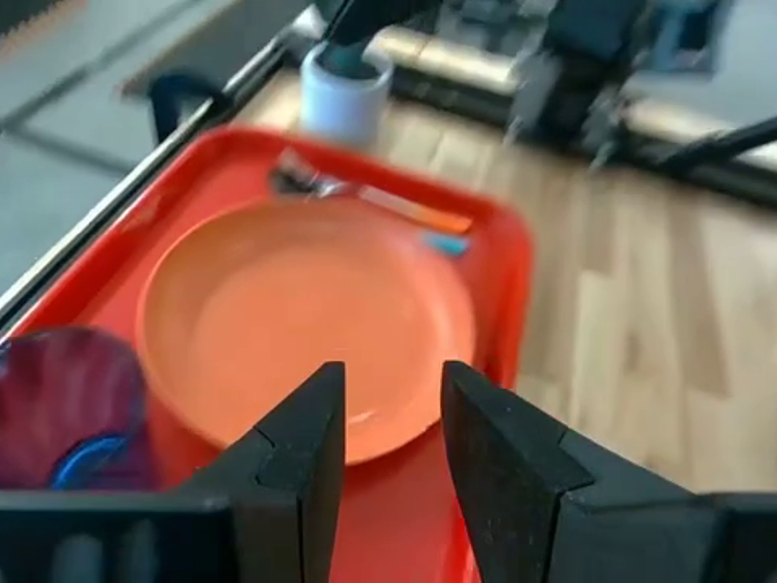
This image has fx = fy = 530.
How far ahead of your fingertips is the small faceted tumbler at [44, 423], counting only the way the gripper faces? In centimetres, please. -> 16.7 cm
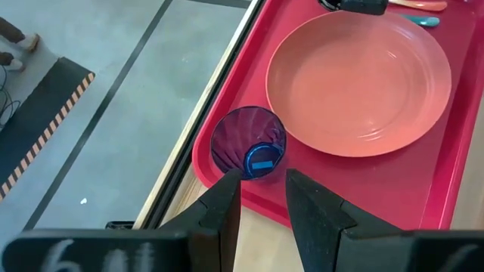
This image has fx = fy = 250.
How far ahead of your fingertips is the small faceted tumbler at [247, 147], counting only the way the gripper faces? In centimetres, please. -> 26.0 cm
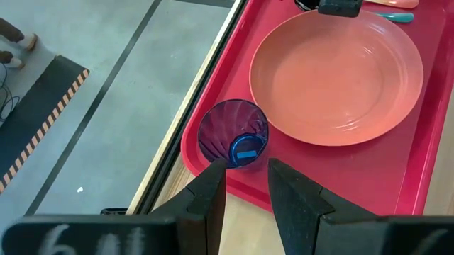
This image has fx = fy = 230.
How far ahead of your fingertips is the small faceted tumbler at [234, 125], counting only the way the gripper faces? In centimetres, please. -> 24.1 cm
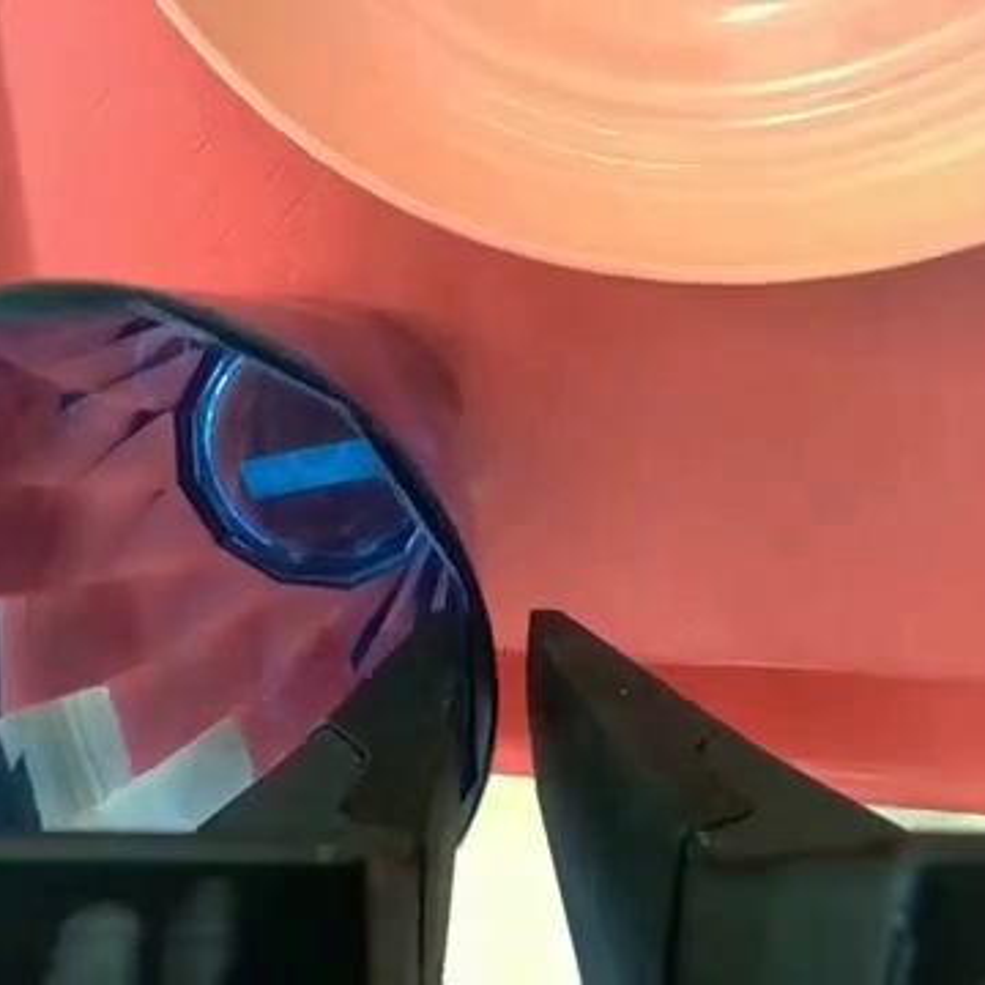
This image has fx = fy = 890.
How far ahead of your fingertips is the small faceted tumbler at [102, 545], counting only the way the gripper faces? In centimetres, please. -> 3.8 cm
